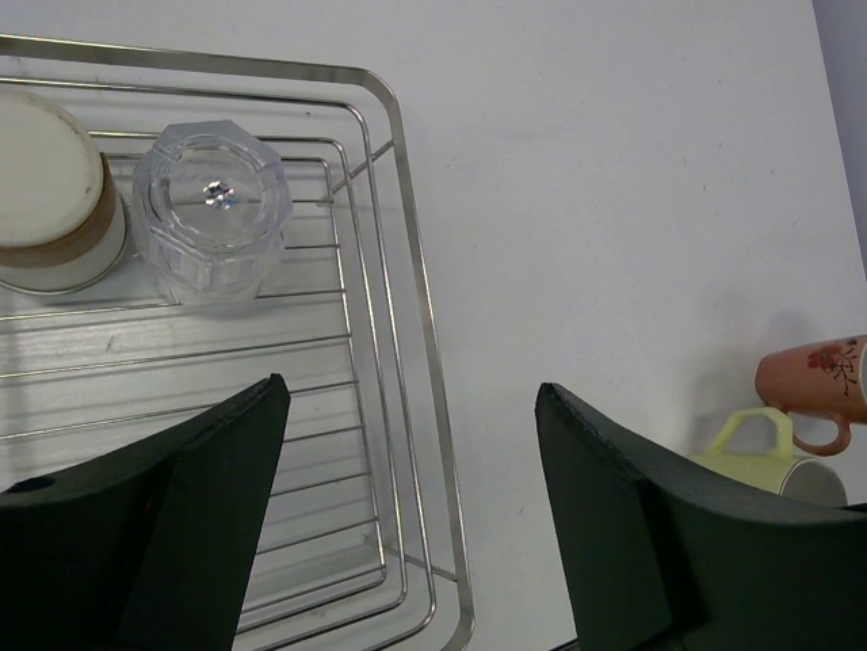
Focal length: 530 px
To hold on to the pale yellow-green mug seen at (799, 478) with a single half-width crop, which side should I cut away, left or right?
left
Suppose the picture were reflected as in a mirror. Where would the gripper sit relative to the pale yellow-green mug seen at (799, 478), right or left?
right
